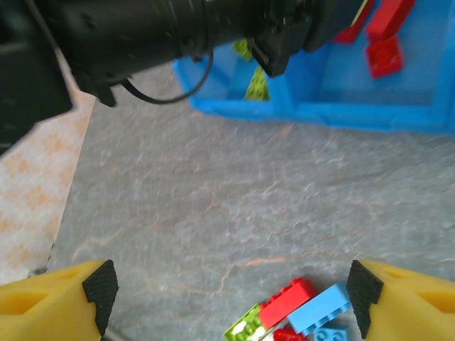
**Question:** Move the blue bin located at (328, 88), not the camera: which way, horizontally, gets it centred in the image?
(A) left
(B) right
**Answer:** A

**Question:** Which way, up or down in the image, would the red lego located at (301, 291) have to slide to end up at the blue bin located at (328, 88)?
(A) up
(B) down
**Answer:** A

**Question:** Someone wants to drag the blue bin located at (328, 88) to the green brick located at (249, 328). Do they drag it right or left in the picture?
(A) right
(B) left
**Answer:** B

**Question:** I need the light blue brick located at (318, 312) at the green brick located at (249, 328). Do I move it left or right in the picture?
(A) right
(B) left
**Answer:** B

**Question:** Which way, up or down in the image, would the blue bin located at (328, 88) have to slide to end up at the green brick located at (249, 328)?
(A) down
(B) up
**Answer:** A

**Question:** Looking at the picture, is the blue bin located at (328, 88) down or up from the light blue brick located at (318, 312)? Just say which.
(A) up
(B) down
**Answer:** A

